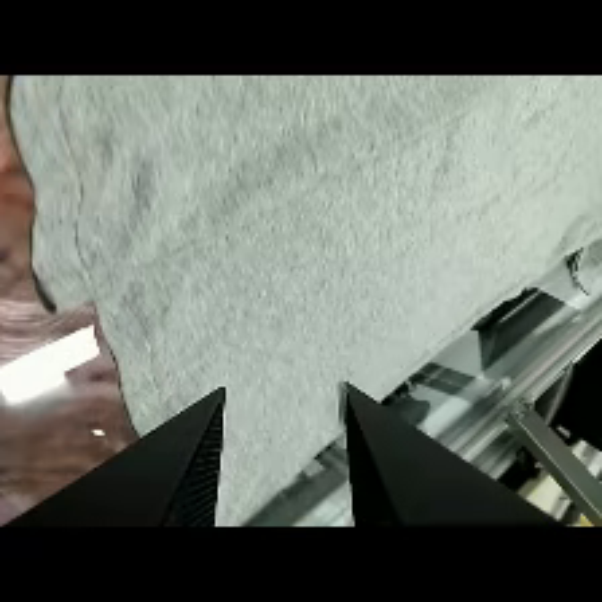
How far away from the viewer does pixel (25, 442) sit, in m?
That's 0.253 metres.
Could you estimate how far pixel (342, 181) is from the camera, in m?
About 0.293 metres from the camera.
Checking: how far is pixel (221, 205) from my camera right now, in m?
About 0.251 metres from the camera.
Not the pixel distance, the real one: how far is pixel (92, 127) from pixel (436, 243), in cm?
I get 23.7 centimetres.
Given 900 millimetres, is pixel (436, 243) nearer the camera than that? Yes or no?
yes
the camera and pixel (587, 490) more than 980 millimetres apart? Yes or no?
no
